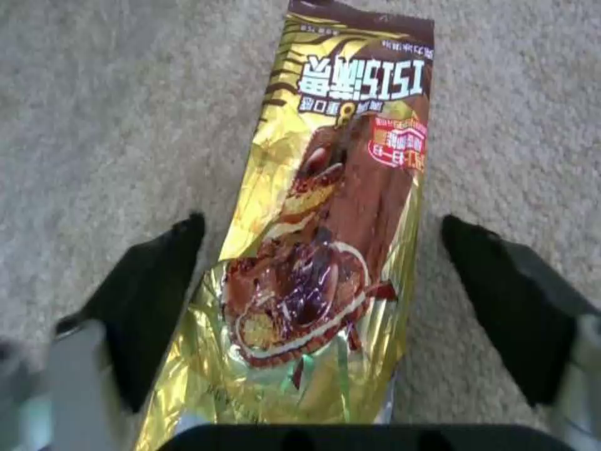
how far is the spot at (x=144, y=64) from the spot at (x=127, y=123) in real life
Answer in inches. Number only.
1
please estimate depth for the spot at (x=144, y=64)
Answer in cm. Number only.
17
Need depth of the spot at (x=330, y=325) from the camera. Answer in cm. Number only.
10
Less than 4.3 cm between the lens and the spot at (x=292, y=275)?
no
